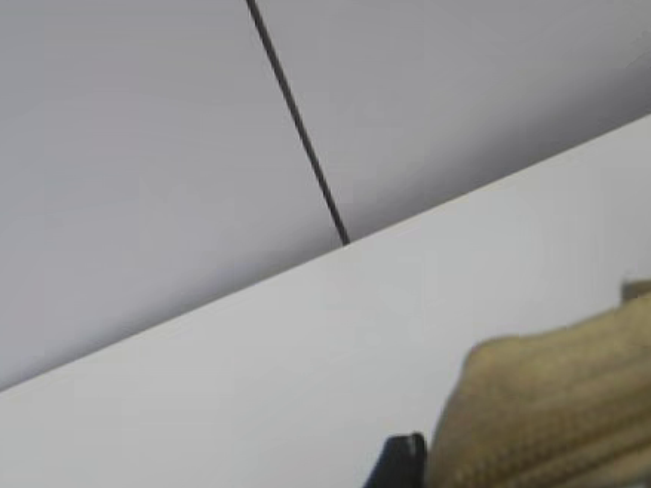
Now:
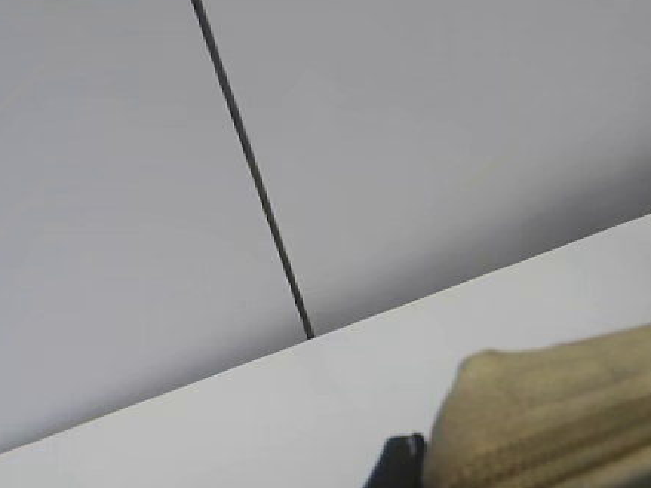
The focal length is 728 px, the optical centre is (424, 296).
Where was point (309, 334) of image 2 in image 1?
[342, 242]
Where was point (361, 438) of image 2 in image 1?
[399, 341]
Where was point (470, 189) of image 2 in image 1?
[502, 79]
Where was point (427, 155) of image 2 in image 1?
[455, 43]
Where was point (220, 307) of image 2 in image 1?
[250, 217]
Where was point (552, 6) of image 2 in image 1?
out of view
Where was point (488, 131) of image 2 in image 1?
[519, 13]
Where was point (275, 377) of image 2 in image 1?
[310, 285]
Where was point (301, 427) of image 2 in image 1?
[339, 333]
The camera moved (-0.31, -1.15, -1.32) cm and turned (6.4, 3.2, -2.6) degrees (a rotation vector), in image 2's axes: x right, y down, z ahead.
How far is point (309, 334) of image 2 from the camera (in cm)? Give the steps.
Same point in image 1: (342, 242)
Lens distortion: small
Without the rotation = (342, 242) rotated by (-6.4, -3.2, 2.6) degrees = (301, 319)
Disparity in y = 319 - 334 = -15 px
Pixels from centre = 319 - 296 = 23 px
Depth = (focal length * move down - pixels from centre * move ahead) / disparity = (728 * (-1.15) - 23 * (-1.32)) / (-15) = (-837.2 - (-30.36)) / (-15) = -806.84 / (-15) = 53.8 cm
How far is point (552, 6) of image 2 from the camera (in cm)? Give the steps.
Same point in image 1: out of view, so can't triangulate
Estimated depth ~ 49.2 cm
